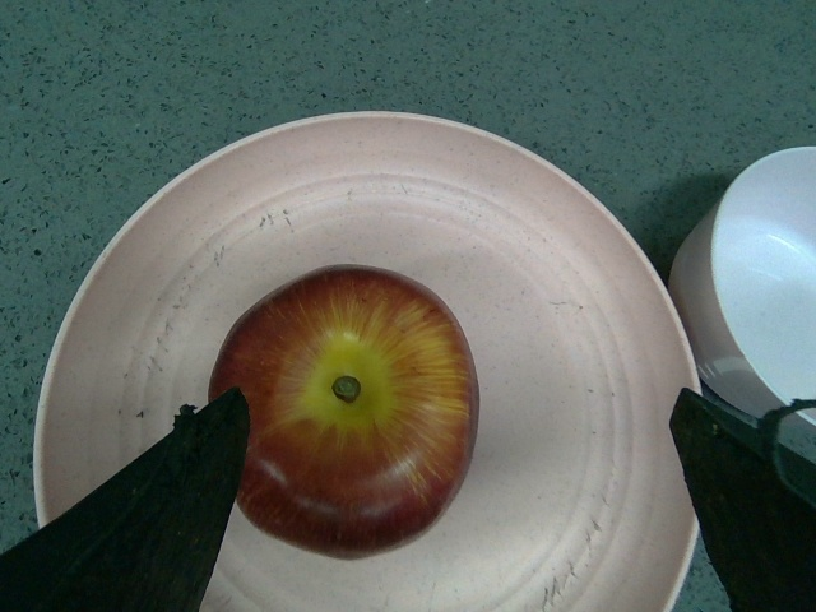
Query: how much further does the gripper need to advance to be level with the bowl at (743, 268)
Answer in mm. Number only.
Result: 138
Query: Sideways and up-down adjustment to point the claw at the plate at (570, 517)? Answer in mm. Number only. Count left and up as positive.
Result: (-52, -97)
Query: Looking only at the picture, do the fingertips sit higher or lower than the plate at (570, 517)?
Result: Higher
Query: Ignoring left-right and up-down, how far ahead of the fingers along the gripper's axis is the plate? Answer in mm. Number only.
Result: 50
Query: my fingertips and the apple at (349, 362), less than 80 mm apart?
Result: Yes
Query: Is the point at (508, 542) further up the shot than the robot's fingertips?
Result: No
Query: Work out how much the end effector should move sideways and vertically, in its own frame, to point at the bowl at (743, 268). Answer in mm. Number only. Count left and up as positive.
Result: (-149, -34)
